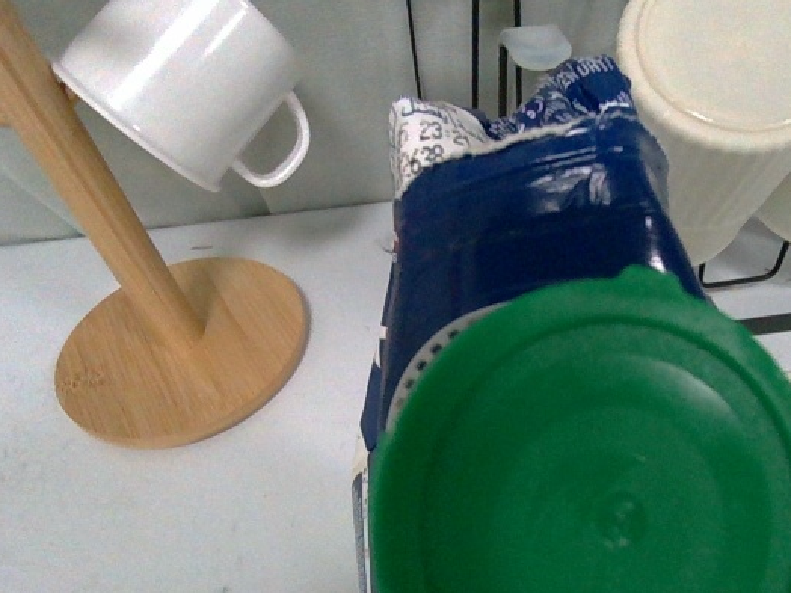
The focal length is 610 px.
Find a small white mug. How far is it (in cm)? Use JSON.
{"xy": [181, 65], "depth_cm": 22.1}
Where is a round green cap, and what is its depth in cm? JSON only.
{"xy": [597, 495], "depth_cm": 5.8}
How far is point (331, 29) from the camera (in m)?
0.294
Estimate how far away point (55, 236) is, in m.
0.390
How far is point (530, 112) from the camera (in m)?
0.070
